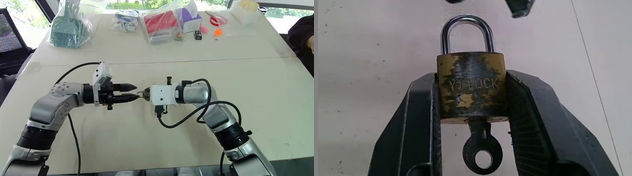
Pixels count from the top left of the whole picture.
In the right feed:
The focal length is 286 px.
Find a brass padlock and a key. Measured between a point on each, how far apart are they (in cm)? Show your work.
Brass padlock: at (473, 87), depth ≈ 9.2 cm
Key: at (482, 150), depth ≈ 9.1 cm
Offset in the image plane ≈ 2.0 cm
Depth offset = 9.2 - 9.1 = 0.1 cm
Distance = √(offset in the image plane² + depth offset²) = √(2.0² + 0.1²) = 2.0 cm
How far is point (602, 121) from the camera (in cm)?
23.4
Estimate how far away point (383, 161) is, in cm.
6.2
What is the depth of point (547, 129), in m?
0.065
